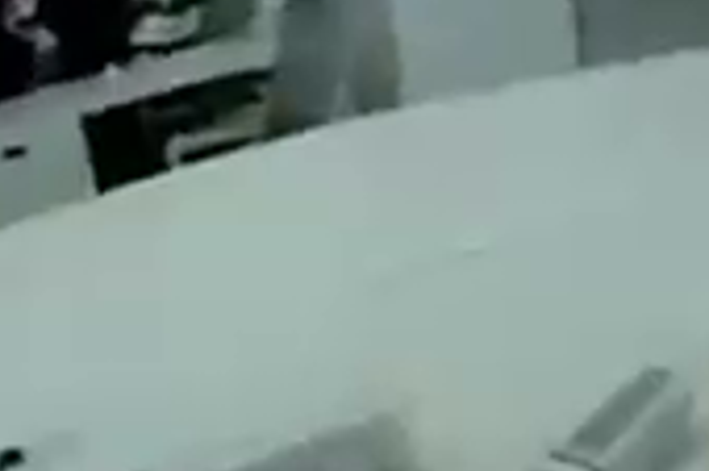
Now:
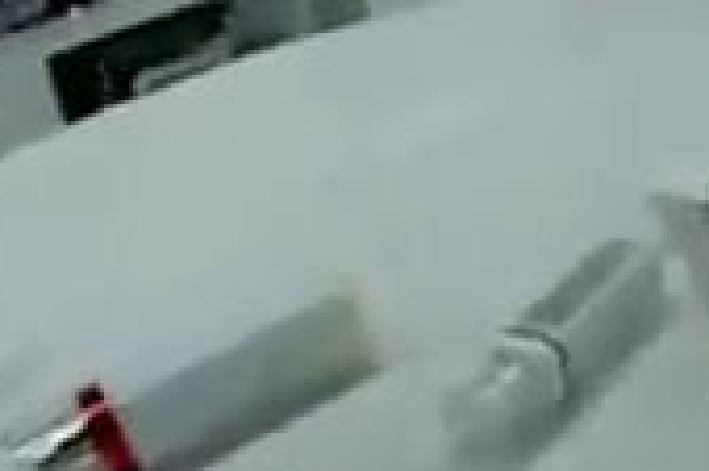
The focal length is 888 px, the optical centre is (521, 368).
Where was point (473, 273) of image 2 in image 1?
[511, 386]
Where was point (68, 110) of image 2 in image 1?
[101, 174]
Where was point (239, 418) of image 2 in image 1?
out of view
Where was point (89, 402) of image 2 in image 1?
out of view
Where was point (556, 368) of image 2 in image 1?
out of view
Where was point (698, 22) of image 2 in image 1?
out of view
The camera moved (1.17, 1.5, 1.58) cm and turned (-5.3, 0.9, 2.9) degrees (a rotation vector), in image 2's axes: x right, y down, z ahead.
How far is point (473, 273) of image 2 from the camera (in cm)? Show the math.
Match in image 1: (511, 386)
Lens distortion: small
Corrected for the turn = (511, 386) rotated by (5.3, -0.9, -2.9) degrees = (496, 305)
Parallax in y = 305 - 273 = 32 px
Pixels from centre = 305 - 368 = -63 px
Depth = (focal length * move down - pixels from centre * move ahead) / parallax = (888 * 1.5 - (-63) * 1.58) / 32 = (1332 - (-99.54)) / 32 = 1431.54 / 32 = 44.7 cm
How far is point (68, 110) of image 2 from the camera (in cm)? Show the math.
Match in image 1: (101, 174)
Lens distortion: too large to triangulate
Estimated depth: about 206.9 cm
